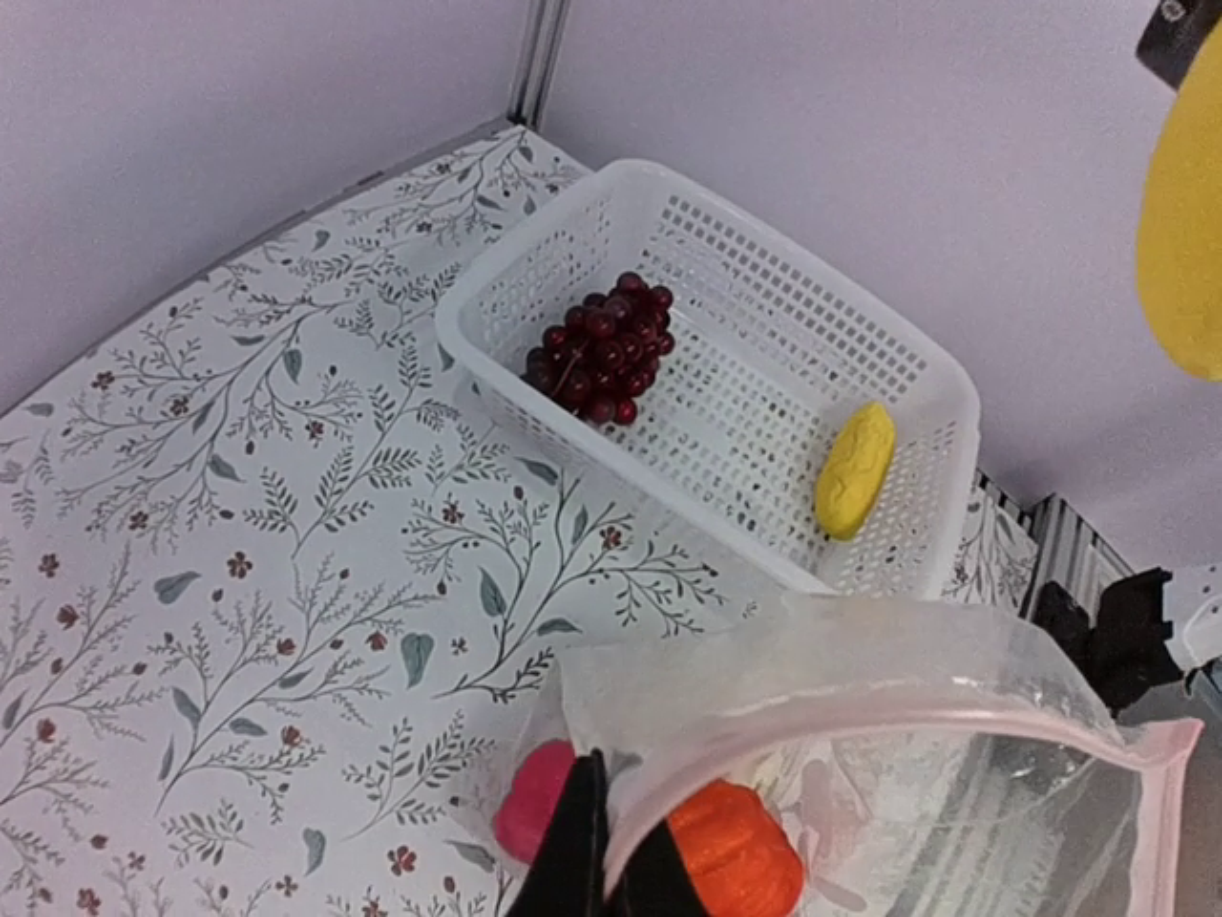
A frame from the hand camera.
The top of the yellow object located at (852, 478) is 6 cm above the table.
